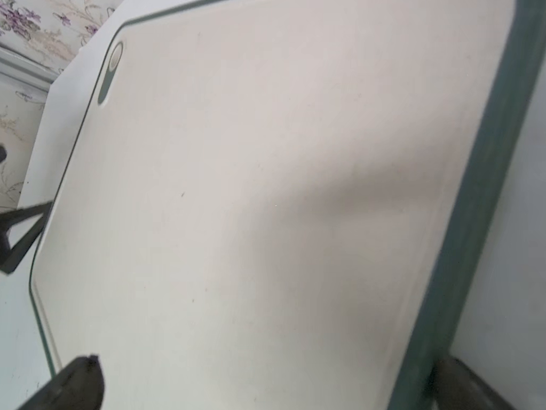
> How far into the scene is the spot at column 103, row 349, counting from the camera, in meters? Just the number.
0.222
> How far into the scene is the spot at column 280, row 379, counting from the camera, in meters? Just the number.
0.134
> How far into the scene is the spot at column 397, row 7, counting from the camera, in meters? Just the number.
0.131
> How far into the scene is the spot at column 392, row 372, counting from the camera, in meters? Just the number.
0.109
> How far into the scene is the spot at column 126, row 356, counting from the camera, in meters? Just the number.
0.202
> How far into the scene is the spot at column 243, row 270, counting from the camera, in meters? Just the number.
0.155
